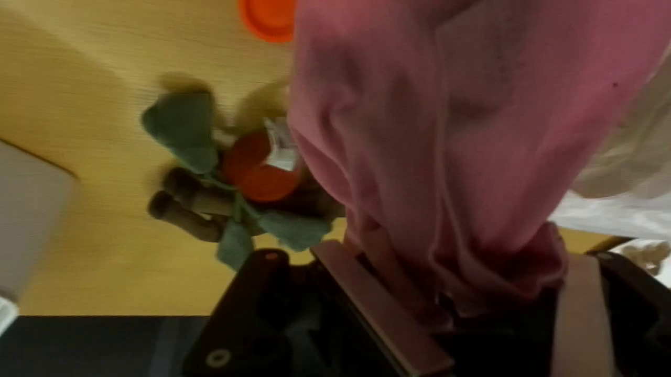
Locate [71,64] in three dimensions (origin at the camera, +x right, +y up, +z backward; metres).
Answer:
(-0.239, 0.113, -0.346)

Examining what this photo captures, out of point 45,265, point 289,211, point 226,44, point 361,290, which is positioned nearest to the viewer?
point 361,290

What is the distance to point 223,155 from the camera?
42.1 cm

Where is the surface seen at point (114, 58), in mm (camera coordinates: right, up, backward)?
(-200, 118, -345)

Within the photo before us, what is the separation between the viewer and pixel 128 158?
425mm

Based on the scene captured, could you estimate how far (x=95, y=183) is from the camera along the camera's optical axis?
44.8cm

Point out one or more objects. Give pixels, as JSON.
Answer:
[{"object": "cloth", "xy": [445, 131]}]

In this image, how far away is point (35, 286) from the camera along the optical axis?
58.8 centimetres

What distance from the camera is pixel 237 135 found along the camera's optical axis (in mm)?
414

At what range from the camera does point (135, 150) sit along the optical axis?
0.418 metres

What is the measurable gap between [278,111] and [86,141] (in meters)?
0.207

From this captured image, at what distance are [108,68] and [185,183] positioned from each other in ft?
0.434

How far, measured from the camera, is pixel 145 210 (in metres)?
0.485

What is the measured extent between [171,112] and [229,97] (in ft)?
0.186

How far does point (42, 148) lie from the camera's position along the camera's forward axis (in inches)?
16.03

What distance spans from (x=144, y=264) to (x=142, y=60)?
0.334 meters

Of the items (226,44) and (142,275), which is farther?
(142,275)

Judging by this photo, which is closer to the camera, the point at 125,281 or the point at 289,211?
the point at 289,211
